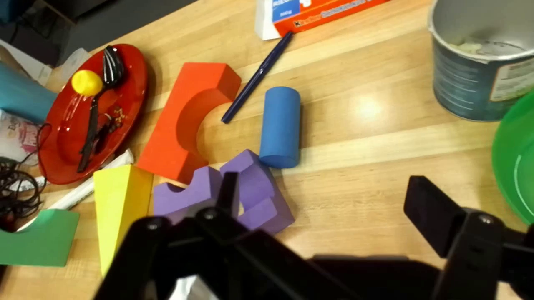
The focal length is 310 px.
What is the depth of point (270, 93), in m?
0.315
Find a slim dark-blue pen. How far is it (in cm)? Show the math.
Pixel: (258, 77)
Edges: (223, 122), (291, 32)
Apparent size = sqrt((291 - 223)^2 + (122 - 32)^2) = 113 px
Real size ≈ 14.0 cm
Distance from the camera = focal length * real size / apparent size = 310 * 14.0 / 113 = 38.4 cm
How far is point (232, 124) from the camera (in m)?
0.376
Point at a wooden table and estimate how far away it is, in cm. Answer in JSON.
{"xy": [354, 174], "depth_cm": 28.1}
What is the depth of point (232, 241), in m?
0.092
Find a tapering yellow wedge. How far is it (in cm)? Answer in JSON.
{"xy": [119, 208], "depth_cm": 36.2}
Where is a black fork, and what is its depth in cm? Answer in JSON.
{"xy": [94, 116], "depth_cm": 48.0}
